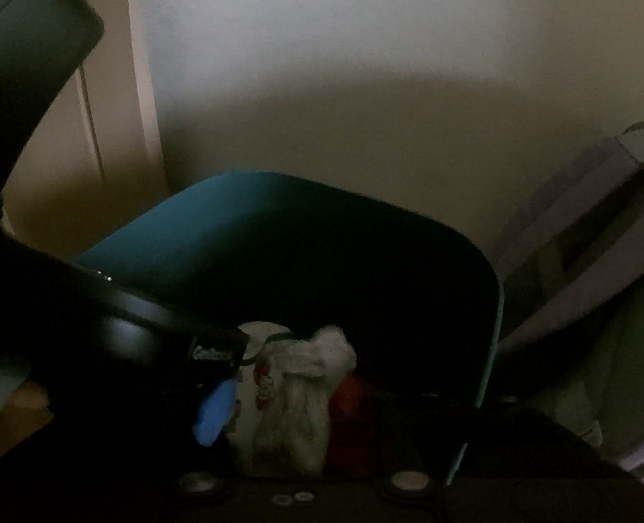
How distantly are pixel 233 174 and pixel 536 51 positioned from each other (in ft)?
1.177

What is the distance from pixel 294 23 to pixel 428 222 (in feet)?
1.179

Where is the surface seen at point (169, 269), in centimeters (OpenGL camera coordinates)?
(-11.4, -0.5, -25.0)

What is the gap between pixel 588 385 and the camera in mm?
192

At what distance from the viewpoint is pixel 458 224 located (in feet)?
1.531

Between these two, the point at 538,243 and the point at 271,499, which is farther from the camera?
the point at 538,243

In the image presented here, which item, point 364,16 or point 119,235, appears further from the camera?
point 364,16

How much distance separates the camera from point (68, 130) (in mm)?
510

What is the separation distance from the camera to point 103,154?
1.737 feet

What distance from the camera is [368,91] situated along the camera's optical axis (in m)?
0.420

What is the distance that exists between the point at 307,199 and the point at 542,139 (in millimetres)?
307

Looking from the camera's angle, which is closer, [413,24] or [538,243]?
[538,243]

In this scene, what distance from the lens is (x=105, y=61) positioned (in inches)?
16.39

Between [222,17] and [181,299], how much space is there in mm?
430

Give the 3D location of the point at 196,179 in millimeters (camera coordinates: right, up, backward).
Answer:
(-236, 159, -634)

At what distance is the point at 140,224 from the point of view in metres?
0.210

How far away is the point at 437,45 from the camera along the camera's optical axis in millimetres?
349

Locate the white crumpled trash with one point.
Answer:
(308,390)
